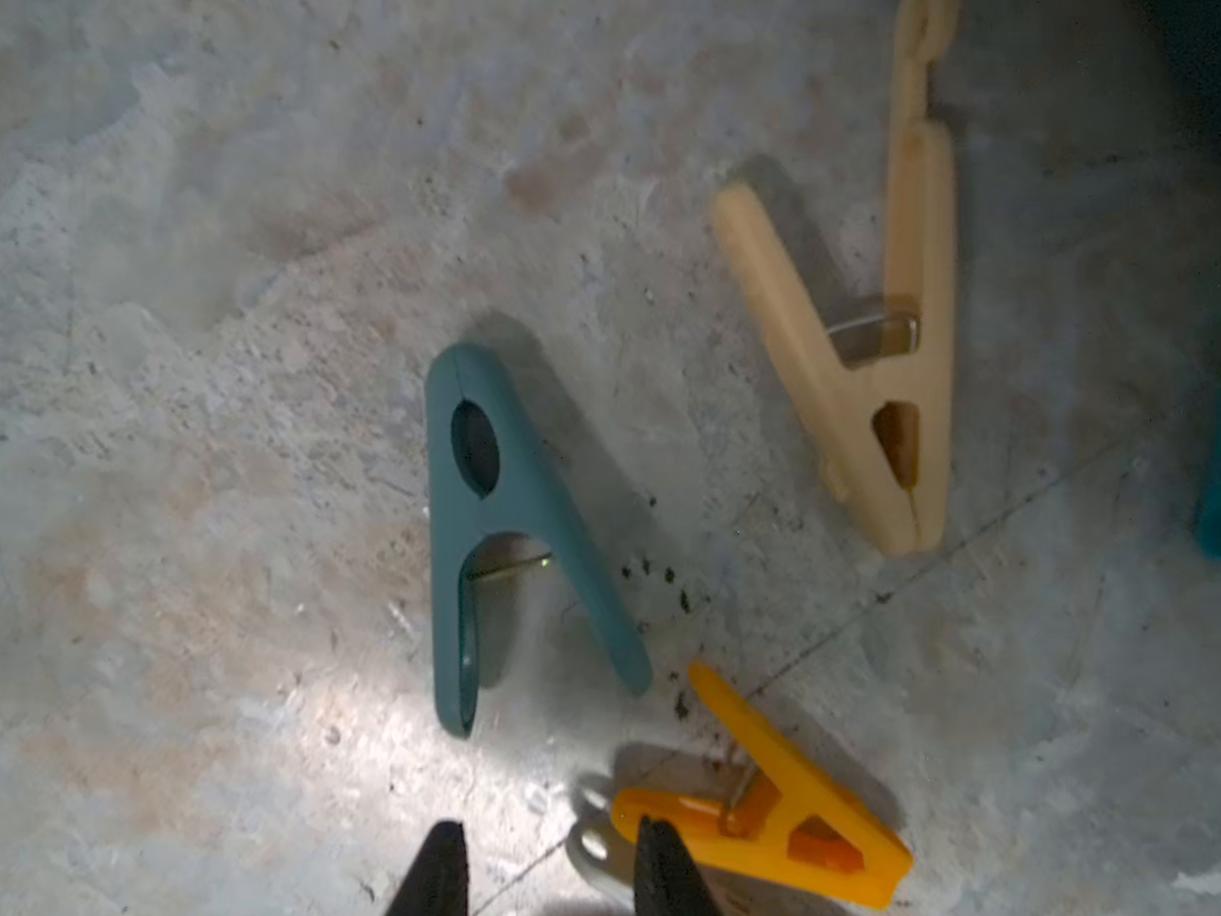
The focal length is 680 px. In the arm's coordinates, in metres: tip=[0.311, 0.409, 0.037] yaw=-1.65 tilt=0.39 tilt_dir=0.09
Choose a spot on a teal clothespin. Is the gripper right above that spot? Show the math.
Teal clothespin: at (497, 484)
Going straight down, the gripper lands at: (543, 764)
Error right in the picture ≈ -0.007 m
Error up in the picture ≈ 0.048 m
Picture right, in the arm's axes = (cos(yaw), sin(yaw)) = (cos(-1.65), sin(-1.65)) = (-0.079, -0.997)
Picture up, in the arm's axes = (-sin(yaw), cos(yaw)) = (0.997, -0.079)
Move = error right · picture right + error up · picture up = -0.007 · (-0.079, -0.997) + 0.048 · (0.997, -0.079) = (0.048, 0.003) m
Goal = tip + move = (0.311, 0.409) + (0.048, 0.003) = (0.359, 0.412) m
Length of the move = √(0.048² + 0.003²) = 0.048 m
Lined up (within 0.02 m)? 0.048 ≥ 0.02, so no
